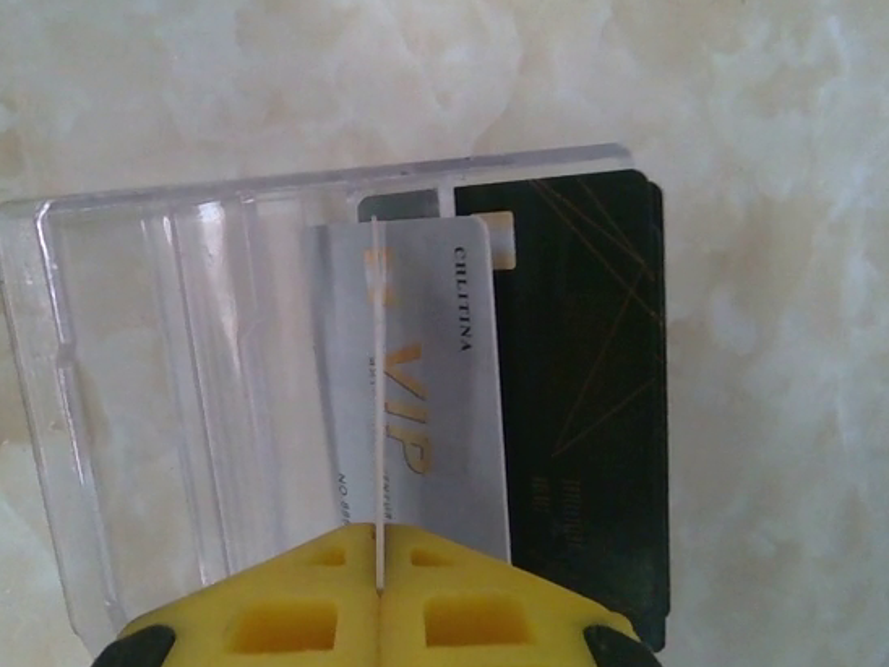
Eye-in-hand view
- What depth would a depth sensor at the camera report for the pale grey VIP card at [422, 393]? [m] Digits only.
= 0.120
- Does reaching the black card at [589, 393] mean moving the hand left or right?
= right
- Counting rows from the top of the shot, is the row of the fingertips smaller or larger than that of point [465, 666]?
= smaller
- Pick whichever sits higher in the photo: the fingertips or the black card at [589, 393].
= the black card at [589, 393]
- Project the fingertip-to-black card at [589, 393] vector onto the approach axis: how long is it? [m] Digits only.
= 0.032
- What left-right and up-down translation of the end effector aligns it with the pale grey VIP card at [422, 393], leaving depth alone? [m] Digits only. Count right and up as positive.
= (0.009, 0.008)
